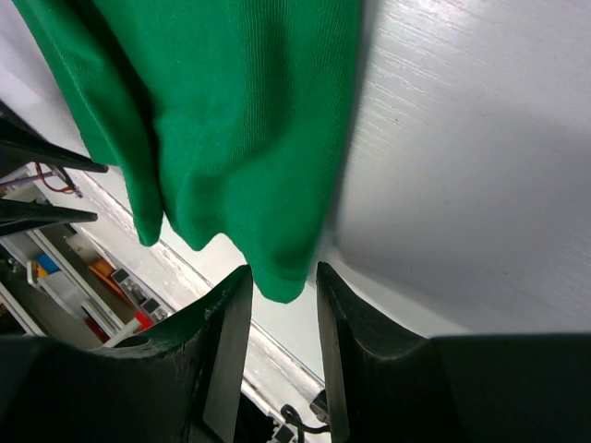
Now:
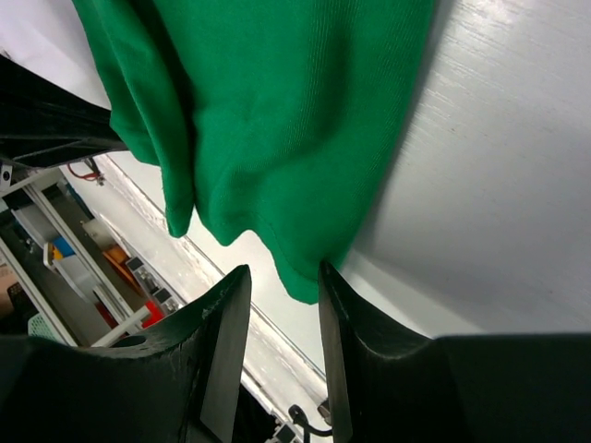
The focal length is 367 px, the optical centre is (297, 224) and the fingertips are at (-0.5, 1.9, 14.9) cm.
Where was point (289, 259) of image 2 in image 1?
[259, 260]
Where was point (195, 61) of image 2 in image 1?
[147, 67]
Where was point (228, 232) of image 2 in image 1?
[198, 236]
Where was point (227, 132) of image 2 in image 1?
[185, 137]
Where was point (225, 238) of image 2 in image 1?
[196, 243]
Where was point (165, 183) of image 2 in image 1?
[130, 191]
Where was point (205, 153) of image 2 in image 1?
[167, 159]
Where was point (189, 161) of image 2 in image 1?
[154, 168]
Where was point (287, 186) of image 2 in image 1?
[250, 187]
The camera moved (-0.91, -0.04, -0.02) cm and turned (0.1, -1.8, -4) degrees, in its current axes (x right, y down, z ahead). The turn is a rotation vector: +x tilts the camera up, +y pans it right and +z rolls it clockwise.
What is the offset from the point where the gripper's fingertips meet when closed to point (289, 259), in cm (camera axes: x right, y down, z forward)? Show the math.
Same point in image 1: (259, 260)
Lens distortion: small
Corrected for the turn = (259, 260) rotated by (-0.1, 1.8, 4) degrees = (268, 258)
Parallax in x = 268 − 289 = -21 px
Pixels from centre = 268 − 297 = -29 px
Depth = (focal length × move right − pixels from centre × move ahead) / parallax = (367 × (-0.91) − (-29) × (-0.02)) / (-21) = (-333.97 − 0.58) / (-21) = -334.55 / (-21) = 15.9 cm
Right of the camera = (x − centre x) × depth / focal length = (289 − 297) × 15.9 / 367 = -0.3 cm
Down from the camera = (y − centre y) × depth / focal length = (259 − 224) × 15.9 / 367 = 1.5 cm
From the fingertips = (right, down, depth) − fingertips = (-0.3, 1.5, 15.9) − (-0.5, 1.9, 14.9) = (0.2, -0.4, 1.0) cm
Between the fingers? maybe
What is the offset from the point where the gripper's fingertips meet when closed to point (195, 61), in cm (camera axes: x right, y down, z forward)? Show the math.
Same point in image 1: (147, 67)
Lens distortion: small
Corrected for the turn = (147, 67) rotated by (-0.1, 1.8, 4) degrees = (171, 60)
Parallax in x = 171 − 195 = -24 px
Pixels from centre = 171 − 297 = -126 px
Depth = (focal length × move right − pixels from centre × move ahead) / parallax = (367 × (-0.91) − (-126) × (-0.02)) / (-24) = (-333.97 − 2.52) / (-24) = -336.49 / (-24) = 14.0 cm
Right of the camera = (x − centre x) × depth / focal length = (195 − 297) × 14.0 / 367 = -3.9 cm
Down from the camera = (y − centre y) × depth / focal length = (61 − 224) × 14.0 / 367 = -6.2 cm
From the fingertips = (right, down, depth) − fingertips = (-3.9, -6.2, 14.0) − (-0.5, 1.9, 14.9) = (-3.4, -8.1, -0.9) cm
Between the fingers? no
